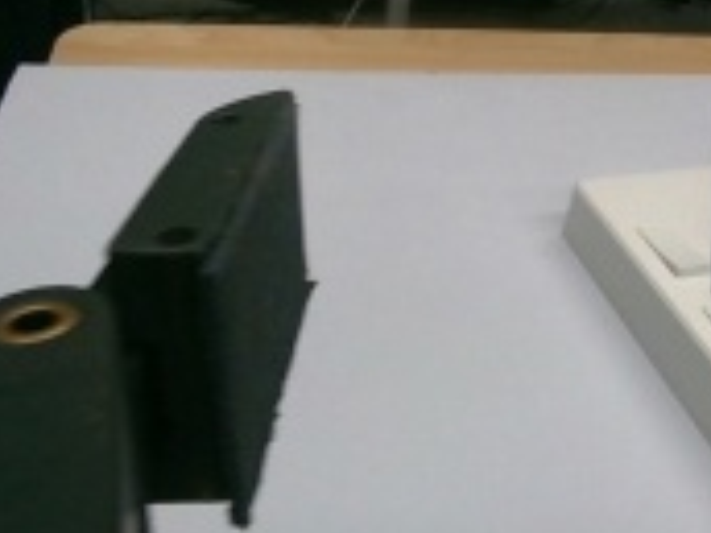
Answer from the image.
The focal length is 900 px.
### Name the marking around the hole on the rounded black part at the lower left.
A brass-coloured ring

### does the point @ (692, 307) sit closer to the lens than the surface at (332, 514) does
No.

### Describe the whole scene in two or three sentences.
A black gripper part reaches in from the left over a pale, flat surface. At the right edge, the corner of an off-white plastic object with a raised piece on top is partly in view. A light wood edge runs along the far side, with a dark background beyond it.

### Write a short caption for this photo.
Black gripper above a pale tabletop

